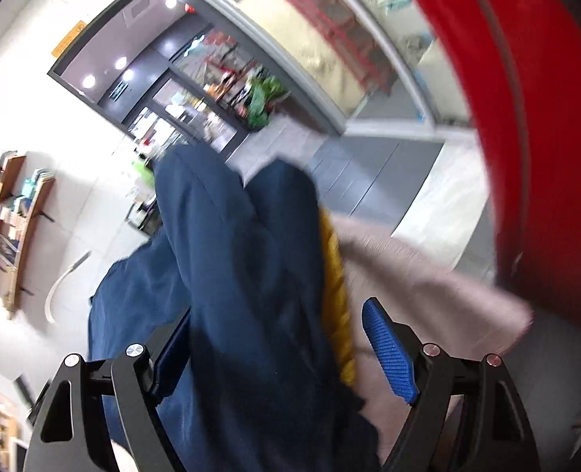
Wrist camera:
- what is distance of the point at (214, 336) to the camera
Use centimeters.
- Looks like 8.8 centimeters.
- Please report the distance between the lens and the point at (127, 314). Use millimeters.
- Depth: 157 millimeters.
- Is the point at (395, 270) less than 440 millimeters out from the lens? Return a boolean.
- True
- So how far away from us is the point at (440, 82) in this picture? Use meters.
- Its depth is about 0.770 meters.
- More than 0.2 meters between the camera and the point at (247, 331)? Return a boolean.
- False
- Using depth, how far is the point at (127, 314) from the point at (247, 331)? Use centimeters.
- Straight line: 13.4 centimeters.
